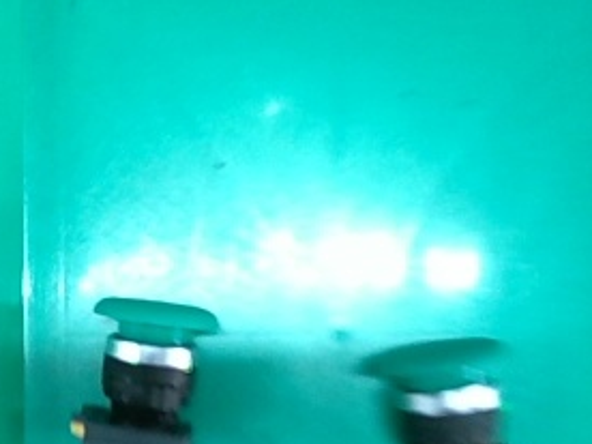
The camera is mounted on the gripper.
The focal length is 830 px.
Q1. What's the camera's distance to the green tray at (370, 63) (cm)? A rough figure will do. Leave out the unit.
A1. 29

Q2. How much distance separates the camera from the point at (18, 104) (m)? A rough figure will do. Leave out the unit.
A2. 0.28

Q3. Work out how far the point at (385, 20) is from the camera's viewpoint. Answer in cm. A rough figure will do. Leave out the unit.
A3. 29

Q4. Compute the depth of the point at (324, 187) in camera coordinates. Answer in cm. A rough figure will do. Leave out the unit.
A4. 28

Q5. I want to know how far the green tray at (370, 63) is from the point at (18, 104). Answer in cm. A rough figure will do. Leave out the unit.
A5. 12

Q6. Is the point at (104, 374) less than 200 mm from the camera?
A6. no

